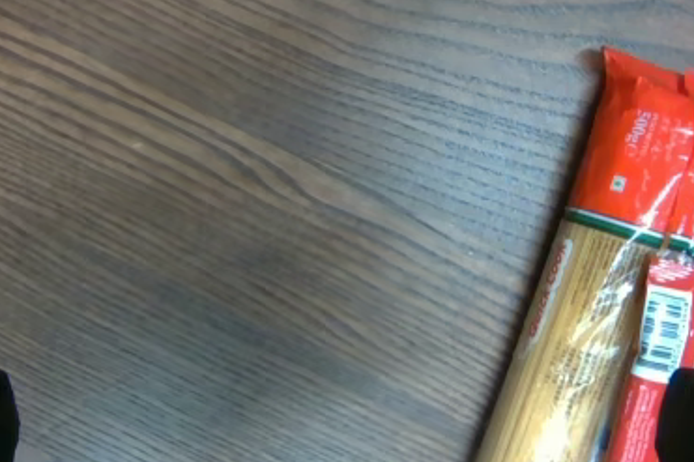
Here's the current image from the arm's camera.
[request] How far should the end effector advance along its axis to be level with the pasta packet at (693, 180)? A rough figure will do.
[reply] 5 in
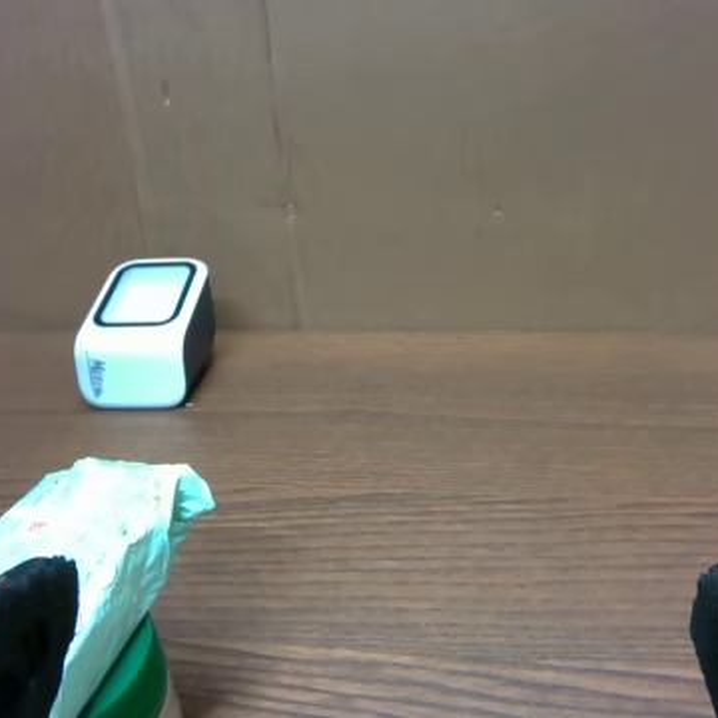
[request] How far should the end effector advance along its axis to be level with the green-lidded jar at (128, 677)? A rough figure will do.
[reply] 3 in
